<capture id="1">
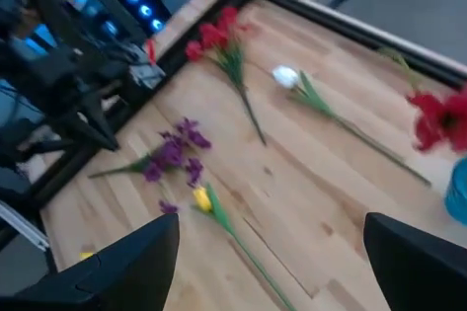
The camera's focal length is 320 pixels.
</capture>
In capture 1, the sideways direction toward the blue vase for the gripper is right.
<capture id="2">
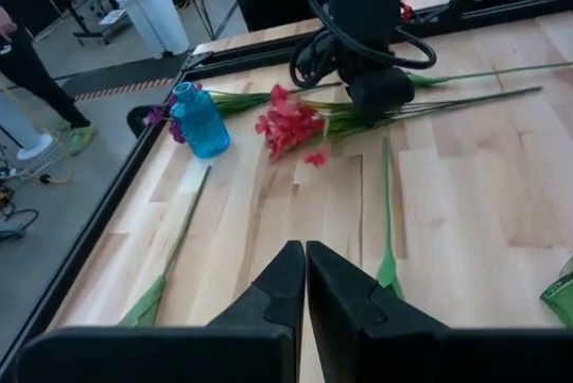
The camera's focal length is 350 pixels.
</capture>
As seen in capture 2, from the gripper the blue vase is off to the left.
